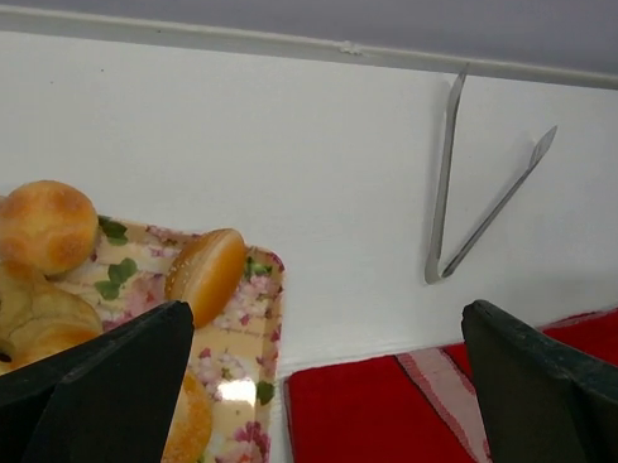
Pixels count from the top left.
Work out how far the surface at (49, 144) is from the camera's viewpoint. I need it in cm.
41.5 centimetres
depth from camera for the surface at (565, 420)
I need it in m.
0.076 metres
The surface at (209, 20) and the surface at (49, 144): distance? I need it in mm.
212 millimetres
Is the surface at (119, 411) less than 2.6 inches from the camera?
no
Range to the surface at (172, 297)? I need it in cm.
35.5 centimetres
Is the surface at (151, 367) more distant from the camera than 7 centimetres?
yes
